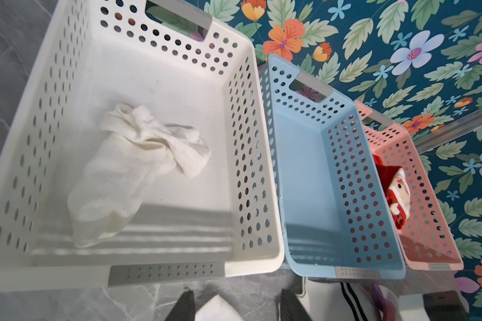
(1) From the jaws, how far left or right is the blue basket at (340, 237) in m? Just the number. Positive means left.
Solution: -0.171
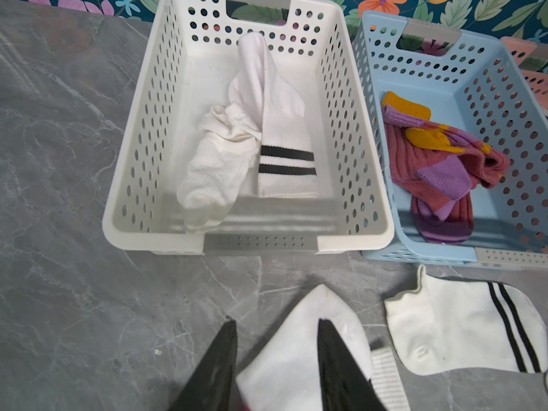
(2) From the jaws, how far left or right is the white sock at (456, 325) in m? Just the number. Count left as positive.
Solution: -0.182
